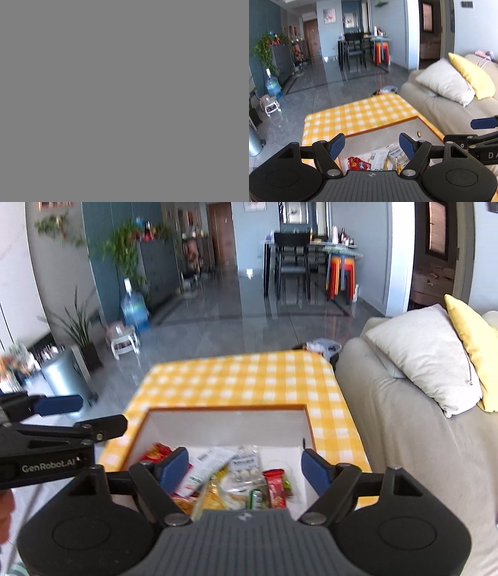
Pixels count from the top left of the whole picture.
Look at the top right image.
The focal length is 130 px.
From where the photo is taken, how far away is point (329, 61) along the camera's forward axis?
3957mm

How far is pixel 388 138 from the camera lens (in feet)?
1.45

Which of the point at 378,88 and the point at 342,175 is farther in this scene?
the point at 378,88

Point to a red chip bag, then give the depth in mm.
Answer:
(358, 165), 325 mm

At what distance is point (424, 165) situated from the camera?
0.226ft

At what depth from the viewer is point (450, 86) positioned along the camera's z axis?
70.9 cm

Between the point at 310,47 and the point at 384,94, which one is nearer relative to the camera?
the point at 384,94

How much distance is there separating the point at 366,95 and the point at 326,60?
3197mm

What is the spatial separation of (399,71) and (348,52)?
1.23m

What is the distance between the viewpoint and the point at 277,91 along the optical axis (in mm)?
1838

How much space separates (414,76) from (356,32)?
211.3cm

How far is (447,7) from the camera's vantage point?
188.5 centimetres

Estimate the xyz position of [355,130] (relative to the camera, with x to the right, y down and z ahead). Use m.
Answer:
(-0.081, 0.131, 0.556)

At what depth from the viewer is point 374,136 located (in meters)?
0.41

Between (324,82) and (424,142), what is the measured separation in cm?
244.2

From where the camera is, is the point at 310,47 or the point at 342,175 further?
the point at 310,47

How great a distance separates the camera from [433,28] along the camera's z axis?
4.11 meters

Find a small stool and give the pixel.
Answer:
(271, 105)

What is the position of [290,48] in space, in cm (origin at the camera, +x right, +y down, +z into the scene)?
(-246.3, -160.8, 301.6)
